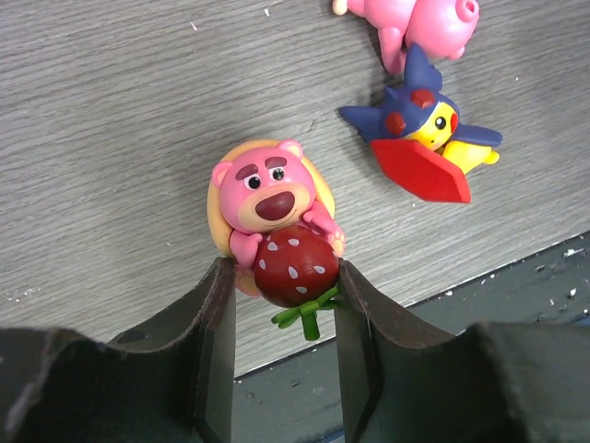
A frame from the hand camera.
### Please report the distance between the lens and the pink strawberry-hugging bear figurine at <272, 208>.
Roughly 12.8 cm from the viewpoint.

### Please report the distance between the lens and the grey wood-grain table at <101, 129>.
Roughly 16.3 cm from the viewpoint.

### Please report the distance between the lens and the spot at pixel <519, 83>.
Roughly 20.4 cm from the viewpoint.

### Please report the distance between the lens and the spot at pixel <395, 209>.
Roughly 20.1 cm from the viewpoint.

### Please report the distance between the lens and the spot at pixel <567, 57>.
Roughly 20.8 cm from the viewpoint.

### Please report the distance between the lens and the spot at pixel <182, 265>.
Roughly 18.2 cm from the viewpoint.

